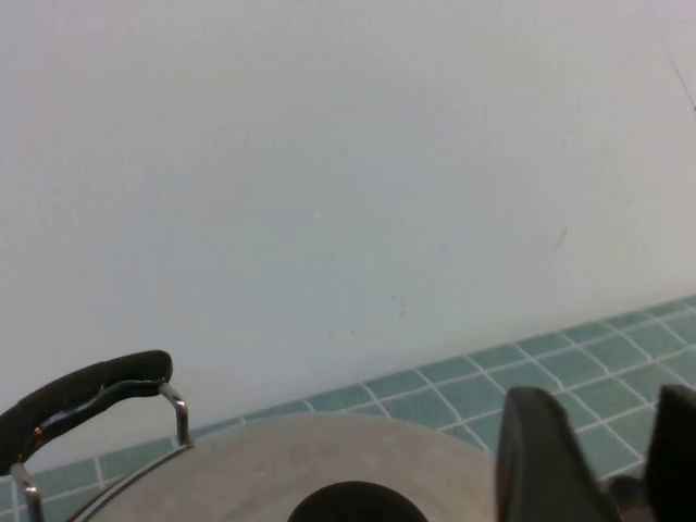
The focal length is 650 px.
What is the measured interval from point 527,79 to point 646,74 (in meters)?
0.117

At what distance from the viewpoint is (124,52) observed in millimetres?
360

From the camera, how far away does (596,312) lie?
2.149 feet

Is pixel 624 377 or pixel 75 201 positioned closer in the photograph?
pixel 75 201

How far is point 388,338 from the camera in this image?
55.7 cm

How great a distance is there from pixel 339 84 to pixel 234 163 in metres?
0.085

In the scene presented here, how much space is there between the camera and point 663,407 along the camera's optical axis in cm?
11.2

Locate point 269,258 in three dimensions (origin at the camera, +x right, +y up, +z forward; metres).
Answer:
(-0.053, 0.009, 0.466)

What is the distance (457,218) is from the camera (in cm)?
52.1

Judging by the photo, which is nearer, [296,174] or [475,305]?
[296,174]

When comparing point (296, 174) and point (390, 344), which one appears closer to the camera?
point (296, 174)

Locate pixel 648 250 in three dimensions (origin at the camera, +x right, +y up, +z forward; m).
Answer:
(0.295, 0.019, 0.641)

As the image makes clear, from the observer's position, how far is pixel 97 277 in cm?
41.9

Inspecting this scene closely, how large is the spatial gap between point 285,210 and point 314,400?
18.0 centimetres

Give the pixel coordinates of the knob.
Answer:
(353, 504)

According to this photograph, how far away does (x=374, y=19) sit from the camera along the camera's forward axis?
0.411 metres

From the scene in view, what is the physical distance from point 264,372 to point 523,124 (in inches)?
10.88

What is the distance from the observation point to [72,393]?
28.9 cm
